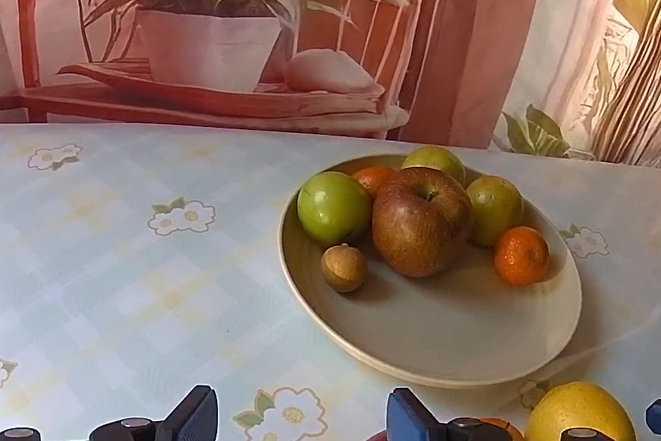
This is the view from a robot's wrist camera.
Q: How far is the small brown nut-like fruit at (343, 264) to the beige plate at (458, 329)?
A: 7.8 cm
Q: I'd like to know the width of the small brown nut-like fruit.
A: 2.6 cm
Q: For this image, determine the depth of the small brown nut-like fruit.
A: 30.0 cm
